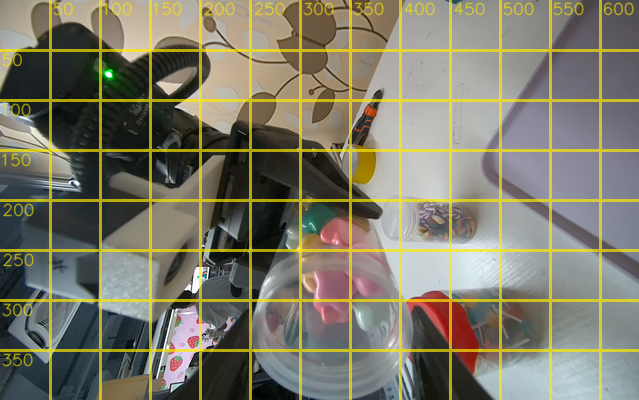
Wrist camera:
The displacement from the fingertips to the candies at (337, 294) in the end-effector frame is 0.5 cm to the right, 1.0 cm up and 0.5 cm forward.
